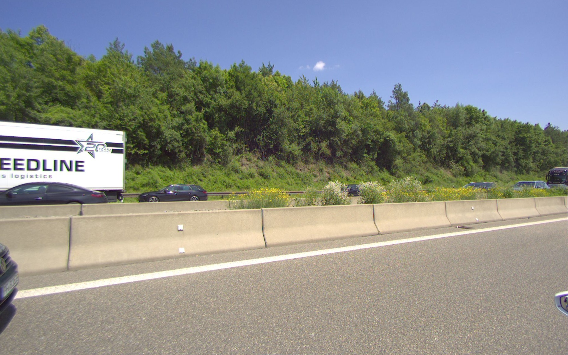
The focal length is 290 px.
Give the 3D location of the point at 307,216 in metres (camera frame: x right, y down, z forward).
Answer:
(0.53, 0.88, 7.18)

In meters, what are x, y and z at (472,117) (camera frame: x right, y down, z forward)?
(42.07, -13.56, 65.82)

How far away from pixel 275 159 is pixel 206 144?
10040mm

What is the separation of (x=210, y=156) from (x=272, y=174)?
26.2 feet

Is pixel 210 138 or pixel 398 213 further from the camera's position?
pixel 210 138

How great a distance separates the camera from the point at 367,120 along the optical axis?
4587 centimetres

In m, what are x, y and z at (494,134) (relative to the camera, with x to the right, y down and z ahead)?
(51.03, -10.67, 71.44)

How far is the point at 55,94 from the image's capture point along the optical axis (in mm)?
27754

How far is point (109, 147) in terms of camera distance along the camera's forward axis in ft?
48.2

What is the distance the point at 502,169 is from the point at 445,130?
23.5 metres

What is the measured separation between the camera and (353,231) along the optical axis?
25.2 ft

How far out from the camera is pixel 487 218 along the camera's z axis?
11.3 meters

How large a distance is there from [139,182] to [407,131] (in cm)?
5152

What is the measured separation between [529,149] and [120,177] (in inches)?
3663

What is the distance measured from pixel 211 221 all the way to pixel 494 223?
953 centimetres

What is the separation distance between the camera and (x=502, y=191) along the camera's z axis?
14290mm

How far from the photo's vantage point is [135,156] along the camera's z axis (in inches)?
602

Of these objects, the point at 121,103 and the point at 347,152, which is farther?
the point at 347,152

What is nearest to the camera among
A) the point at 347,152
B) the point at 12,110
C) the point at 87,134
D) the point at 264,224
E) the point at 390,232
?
the point at 264,224

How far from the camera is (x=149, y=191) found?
23061 millimetres

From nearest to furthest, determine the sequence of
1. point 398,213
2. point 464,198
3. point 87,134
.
1. point 398,213
2. point 464,198
3. point 87,134

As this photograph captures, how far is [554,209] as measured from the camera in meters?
14.6

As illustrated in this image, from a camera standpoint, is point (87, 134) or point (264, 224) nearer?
point (264, 224)
